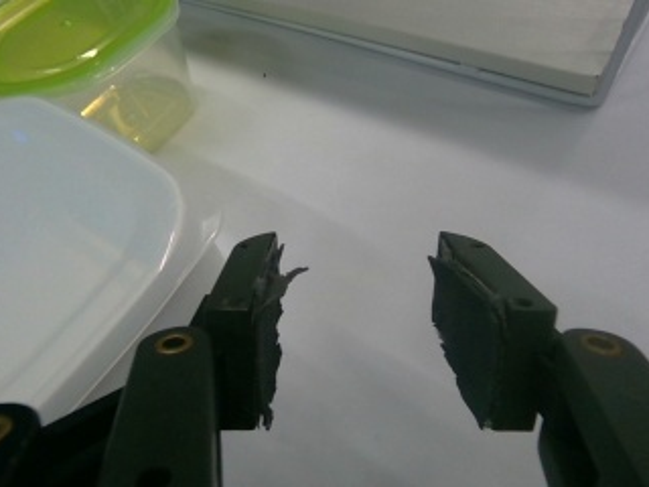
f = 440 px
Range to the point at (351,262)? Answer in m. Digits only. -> 0.175
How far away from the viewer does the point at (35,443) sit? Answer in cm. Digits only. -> 5.5
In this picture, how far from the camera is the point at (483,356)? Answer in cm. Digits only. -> 7.9
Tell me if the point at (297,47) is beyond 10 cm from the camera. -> Yes
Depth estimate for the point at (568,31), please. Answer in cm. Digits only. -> 19.9
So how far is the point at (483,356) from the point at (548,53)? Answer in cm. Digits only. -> 17.0
